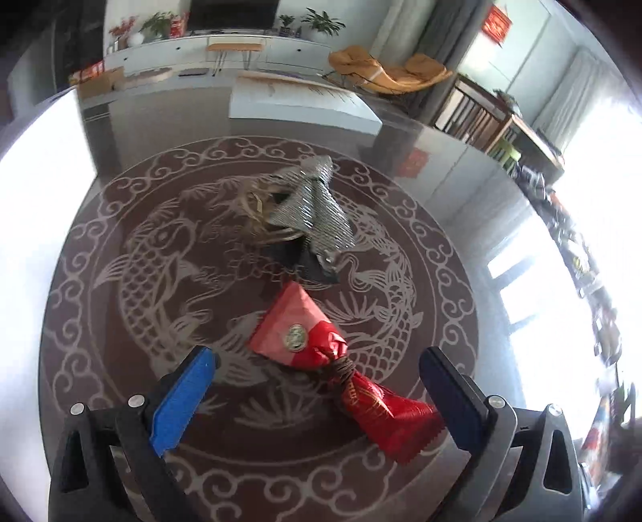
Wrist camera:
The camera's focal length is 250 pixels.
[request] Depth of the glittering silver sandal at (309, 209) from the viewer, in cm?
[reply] Roughly 12.0 cm from the viewpoint.
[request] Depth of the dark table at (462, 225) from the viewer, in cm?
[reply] It's 23.0 cm away.
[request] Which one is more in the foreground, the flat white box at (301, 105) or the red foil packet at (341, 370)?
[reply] Looks like the red foil packet.
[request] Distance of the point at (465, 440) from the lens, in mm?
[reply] The point at (465, 440) sits about 59 mm away.
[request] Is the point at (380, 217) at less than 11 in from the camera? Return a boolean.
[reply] true
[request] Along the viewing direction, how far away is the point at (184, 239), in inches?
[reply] Roughly 5.4 in.
